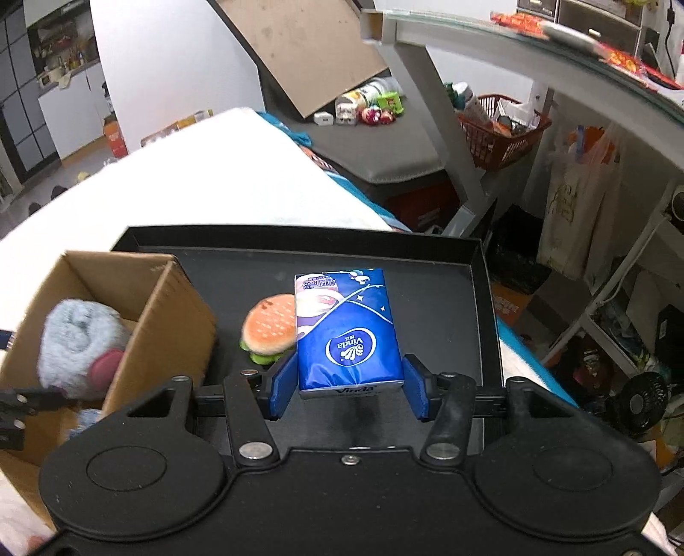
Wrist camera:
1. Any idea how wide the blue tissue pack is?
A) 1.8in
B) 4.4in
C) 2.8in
A) 1.8in
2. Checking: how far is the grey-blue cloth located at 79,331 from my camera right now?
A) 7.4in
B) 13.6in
A) 7.4in
